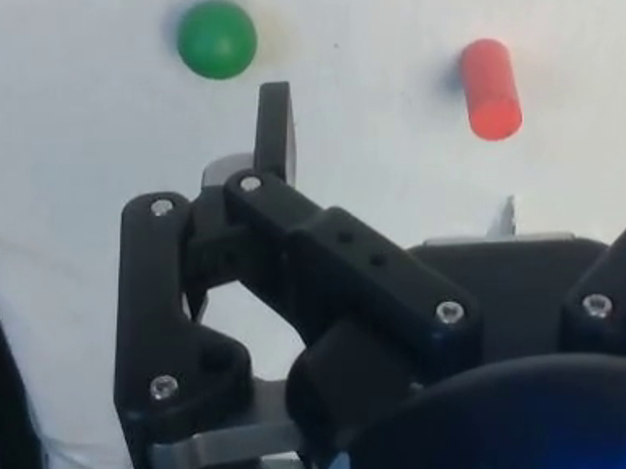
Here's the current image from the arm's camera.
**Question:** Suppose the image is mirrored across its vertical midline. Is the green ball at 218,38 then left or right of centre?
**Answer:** Right.

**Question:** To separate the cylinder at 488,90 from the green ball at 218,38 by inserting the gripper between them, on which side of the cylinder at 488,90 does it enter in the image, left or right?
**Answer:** Left.

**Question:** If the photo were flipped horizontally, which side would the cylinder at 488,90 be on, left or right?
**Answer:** Left.

